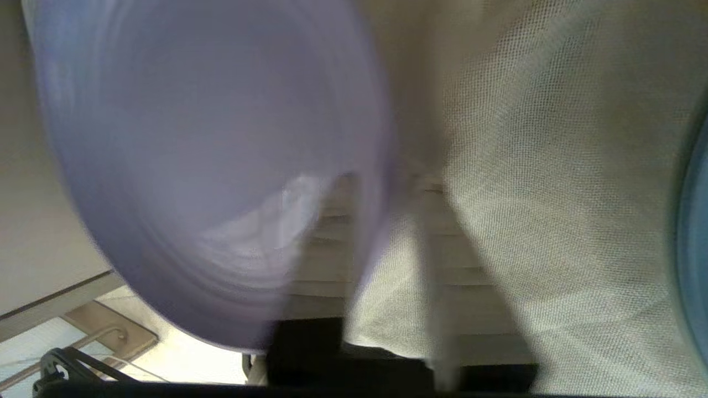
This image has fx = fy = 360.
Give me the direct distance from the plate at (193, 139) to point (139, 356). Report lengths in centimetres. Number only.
130.1
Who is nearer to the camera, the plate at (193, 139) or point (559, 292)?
point (559, 292)
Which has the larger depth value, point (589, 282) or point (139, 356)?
point (139, 356)
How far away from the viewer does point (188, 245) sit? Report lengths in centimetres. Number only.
20.6
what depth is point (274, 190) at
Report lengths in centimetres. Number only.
17.4
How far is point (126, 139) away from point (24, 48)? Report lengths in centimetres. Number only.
7.0
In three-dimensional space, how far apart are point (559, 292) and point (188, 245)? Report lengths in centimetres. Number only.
18.7
